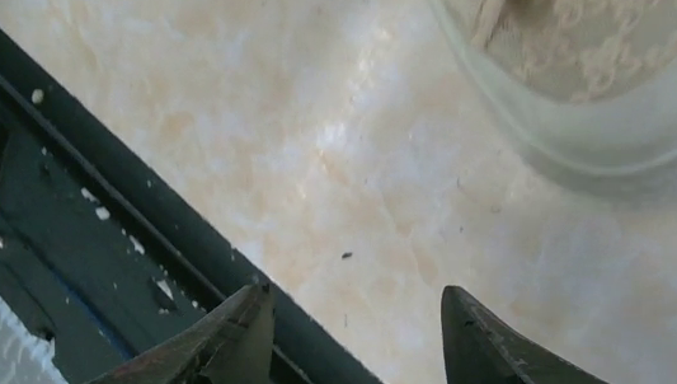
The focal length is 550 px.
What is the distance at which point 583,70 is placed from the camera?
0.15 meters

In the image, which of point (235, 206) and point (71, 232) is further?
point (71, 232)

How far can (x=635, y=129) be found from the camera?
0.455ft

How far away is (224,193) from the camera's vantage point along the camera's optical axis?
0.921ft

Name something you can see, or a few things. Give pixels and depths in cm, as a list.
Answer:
- table [337,153]: 24.5 cm

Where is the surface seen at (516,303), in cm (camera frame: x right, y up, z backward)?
(6.9, -4.3, -20.8)

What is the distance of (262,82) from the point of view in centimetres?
26.3

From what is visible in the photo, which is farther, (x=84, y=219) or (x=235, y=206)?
(x=84, y=219)

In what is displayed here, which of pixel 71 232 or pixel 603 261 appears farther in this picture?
pixel 71 232

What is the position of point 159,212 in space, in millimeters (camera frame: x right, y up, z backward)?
(-100, -12, -312)

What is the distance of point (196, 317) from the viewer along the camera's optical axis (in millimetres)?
293

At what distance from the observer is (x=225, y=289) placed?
0.29 m

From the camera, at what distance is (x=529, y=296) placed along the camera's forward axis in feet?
0.67

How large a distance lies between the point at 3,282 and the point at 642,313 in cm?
38.2

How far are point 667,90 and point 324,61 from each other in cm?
14.5

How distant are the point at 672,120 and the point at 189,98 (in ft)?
0.73

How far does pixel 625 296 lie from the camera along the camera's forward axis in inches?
7.39

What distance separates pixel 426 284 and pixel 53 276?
24.7 centimetres
